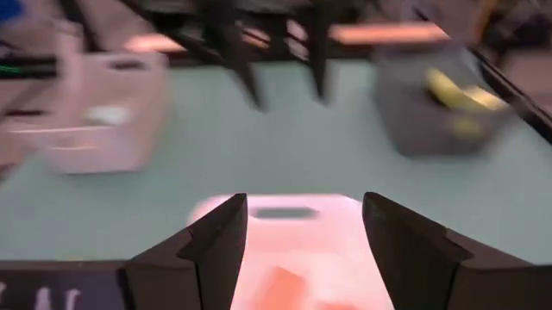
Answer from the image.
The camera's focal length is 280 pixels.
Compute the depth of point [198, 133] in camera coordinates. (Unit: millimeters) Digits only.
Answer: 409
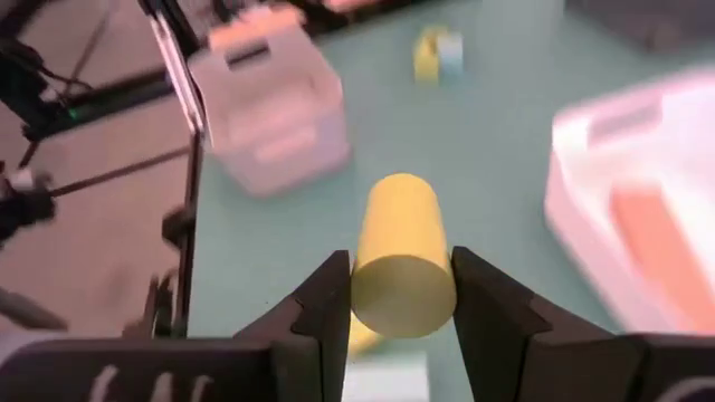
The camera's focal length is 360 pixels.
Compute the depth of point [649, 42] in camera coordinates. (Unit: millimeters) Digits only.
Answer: 377
